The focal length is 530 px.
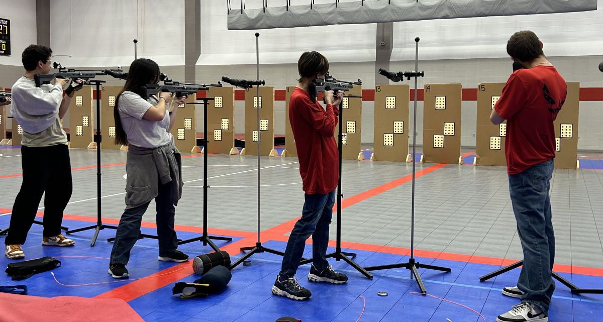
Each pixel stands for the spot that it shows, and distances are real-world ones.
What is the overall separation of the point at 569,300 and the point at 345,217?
9.76 feet

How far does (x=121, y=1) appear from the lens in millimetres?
18828

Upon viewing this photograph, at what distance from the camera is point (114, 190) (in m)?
7.91

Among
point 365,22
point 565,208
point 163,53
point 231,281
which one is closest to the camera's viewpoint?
point 231,281

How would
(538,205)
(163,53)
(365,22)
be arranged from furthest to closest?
(163,53)
(365,22)
(538,205)

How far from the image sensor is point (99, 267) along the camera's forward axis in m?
4.03

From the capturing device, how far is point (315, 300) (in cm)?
338

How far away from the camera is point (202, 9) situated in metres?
17.9

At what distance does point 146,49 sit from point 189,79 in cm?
203

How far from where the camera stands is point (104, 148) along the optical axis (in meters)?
16.0

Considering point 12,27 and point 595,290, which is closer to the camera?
point 595,290

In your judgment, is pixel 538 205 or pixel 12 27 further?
pixel 12 27

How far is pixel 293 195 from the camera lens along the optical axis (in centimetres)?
768

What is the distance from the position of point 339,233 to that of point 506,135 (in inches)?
60.7

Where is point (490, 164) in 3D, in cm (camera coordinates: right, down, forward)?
(423, 8, 1188)

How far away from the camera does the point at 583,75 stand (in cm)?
1417

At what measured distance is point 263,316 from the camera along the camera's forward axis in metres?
3.10

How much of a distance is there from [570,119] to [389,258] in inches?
342

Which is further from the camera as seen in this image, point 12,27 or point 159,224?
point 12,27

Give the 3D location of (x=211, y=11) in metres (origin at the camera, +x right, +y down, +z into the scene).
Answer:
(-3.00, -4.99, 17.77)

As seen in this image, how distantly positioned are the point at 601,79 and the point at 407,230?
11469mm

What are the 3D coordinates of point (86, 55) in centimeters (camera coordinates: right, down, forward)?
(-787, -388, 1945)

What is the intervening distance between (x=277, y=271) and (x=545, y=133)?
82.3 inches
